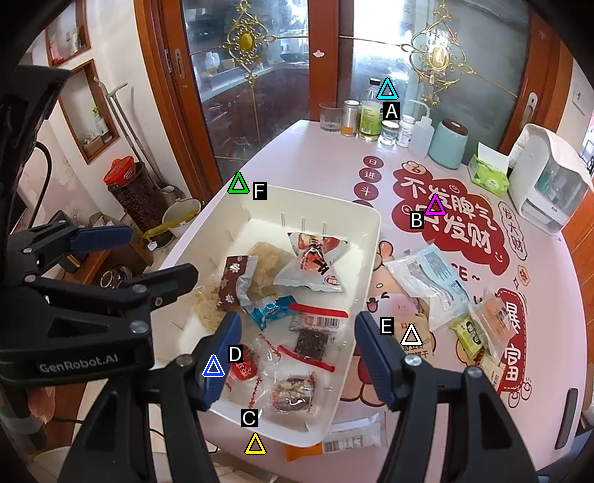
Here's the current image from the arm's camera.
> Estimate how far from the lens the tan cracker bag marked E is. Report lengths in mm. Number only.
277
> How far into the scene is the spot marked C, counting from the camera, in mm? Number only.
213
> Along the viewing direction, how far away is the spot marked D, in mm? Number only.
78
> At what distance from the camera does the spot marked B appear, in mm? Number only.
445
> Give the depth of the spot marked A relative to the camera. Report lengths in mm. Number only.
524
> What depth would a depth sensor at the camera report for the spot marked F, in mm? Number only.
497
